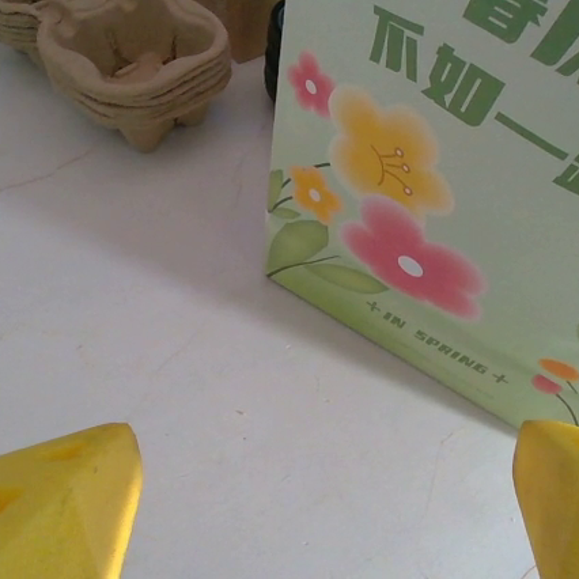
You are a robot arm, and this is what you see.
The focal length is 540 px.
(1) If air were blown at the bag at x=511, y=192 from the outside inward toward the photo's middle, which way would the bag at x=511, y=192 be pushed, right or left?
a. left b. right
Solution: a
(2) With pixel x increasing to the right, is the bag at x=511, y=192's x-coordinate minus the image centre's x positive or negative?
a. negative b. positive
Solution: b
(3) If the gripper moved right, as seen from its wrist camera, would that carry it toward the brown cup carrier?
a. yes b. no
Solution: b
